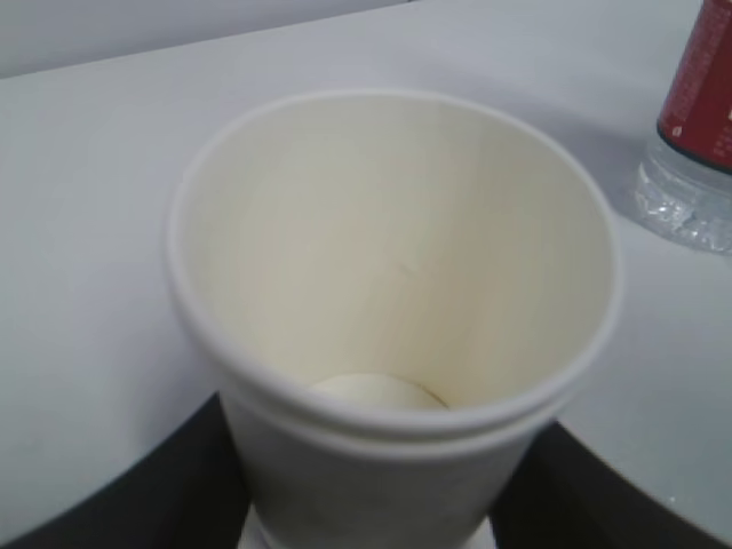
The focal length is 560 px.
- Between the spot at pixel (530, 68) and the spot at pixel (629, 359), which is at greater depth?
- The spot at pixel (530, 68).
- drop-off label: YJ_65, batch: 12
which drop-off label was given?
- The drop-off label is YJ_65.
- Who's farther from the camera here, the spot at pixel (675, 125) or the spot at pixel (406, 181)?
- The spot at pixel (675, 125).
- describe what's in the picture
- An empty white cup sits between dark gripper fingers on a white surface, with part of a clear bottle with a red label at the upper right.
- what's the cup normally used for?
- holding drinks
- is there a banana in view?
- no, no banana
- closer to camera: the cup at (395, 321) or the spot at pixel (88, 318)?
- The cup at (395, 321).
